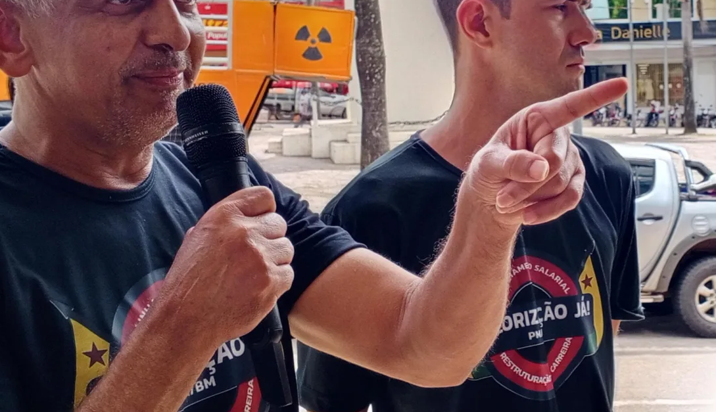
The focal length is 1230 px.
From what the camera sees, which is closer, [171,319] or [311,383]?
[171,319]

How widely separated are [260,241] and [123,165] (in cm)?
44

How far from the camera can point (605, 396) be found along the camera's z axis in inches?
94.1

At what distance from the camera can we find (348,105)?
112ft

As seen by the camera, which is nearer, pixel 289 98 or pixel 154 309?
pixel 154 309

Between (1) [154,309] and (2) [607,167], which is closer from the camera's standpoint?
(1) [154,309]

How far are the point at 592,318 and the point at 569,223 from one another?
199 mm

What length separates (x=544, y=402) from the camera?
2287 millimetres

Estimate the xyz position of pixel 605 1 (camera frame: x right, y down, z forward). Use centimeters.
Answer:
(1080, -897, 5361)

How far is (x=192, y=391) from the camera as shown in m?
1.72

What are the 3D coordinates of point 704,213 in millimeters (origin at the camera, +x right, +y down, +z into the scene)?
(3357, 65, 11685)

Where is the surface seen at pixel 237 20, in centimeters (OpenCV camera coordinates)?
(-103, -161, 1112)

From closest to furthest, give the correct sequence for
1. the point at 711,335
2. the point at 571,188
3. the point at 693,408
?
the point at 571,188 → the point at 693,408 → the point at 711,335

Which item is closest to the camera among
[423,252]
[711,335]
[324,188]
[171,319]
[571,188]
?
[171,319]

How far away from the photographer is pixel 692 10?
176 ft

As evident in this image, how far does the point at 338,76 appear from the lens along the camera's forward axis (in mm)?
11564

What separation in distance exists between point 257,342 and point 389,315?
266 millimetres

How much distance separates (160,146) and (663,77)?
55467 millimetres

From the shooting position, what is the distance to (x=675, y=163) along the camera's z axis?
1220 centimetres

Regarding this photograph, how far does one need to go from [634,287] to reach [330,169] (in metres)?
26.6

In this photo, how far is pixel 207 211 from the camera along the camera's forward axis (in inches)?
62.9

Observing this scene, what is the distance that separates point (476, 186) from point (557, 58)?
2.77 feet

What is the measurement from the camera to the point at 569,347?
2354mm
